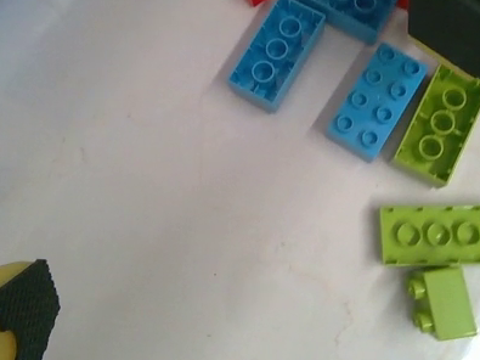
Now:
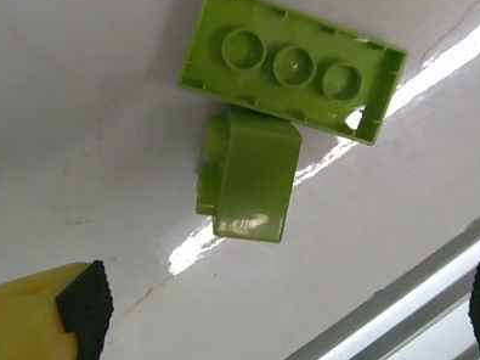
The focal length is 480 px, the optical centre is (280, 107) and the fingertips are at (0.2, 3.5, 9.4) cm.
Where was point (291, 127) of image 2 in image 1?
[452, 267]
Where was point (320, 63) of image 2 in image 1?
[452, 228]
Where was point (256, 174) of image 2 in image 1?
[447, 297]
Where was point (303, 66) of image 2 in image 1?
[443, 232]
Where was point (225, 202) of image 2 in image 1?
[437, 319]
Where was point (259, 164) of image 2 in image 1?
[446, 291]
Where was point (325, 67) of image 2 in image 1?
[455, 229]
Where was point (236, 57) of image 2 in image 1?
[407, 240]
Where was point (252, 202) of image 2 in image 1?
[452, 314]
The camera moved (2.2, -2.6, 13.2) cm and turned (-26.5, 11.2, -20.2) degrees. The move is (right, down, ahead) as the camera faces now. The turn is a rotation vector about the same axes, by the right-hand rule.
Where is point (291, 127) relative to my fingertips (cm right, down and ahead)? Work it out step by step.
Same point in image 1: (452, 267)
Lens distortion: small
Without the rotation = (452, 267) rotated by (26.5, -11.2, 20.2) degrees = (324, 70)
Disparity in y = 70 - 127 = -57 px
Pixels from centre = 70 - 107 = -37 px
Depth = (focal length * move down - pixels from centre * move ahead) / disparity = (480 * (-2.6) - (-37) * 13.2) / (-57) = (-1248 - (-488.4)) / (-57) = -759.6 / (-57) = 13.3 cm
Right of the camera = (x - centre x) * depth / focal length = (291 - 280) * 13.3 / 480 = 0.3 cm
Down from the camera = (y - centre y) * depth / focal length = (127 - 107) * 13.3 / 480 = 0.6 cm
Offset = (right, down, depth) - fingertips = (0.3, 0.6, 13.3) - (0.2, 3.5, 9.4) = (0.1, -2.9, 3.9) cm
Would the fingertips close on that exact spot? no
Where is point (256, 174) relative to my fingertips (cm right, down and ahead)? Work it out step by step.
Same point in image 1: (447, 297)
Lens distortion: small
Without the rotation = (447, 297) rotated by (26.5, -11.2, 20.2) degrees = (309, 91)
Disparity in y = 91 - 174 = -83 px
Pixels from centre = 91 - 107 = -16 px
Depth = (focal length * move down - pixels from centre * move ahead) / disparity = (480 * (-2.6) - (-16) * 13.2) / (-83) = (-1248 - (-211.2)) / (-83) = -1036.8 / (-83) = 12.5 cm
Right of the camera = (x - centre x) * depth / focal length = (256 - 280) * 12.5 / 480 = -0.6 cm
Down from the camera = (y - centre y) * depth / focal length = (174 - 107) * 12.5 / 480 = 1.7 cm
Offset = (right, down, depth) - fingertips = (-0.6, 1.7, 12.5) - (0.2, 3.5, 9.4) = (-0.8, -1.8, 3.1) cm
Would the fingertips close on that exact spot? no
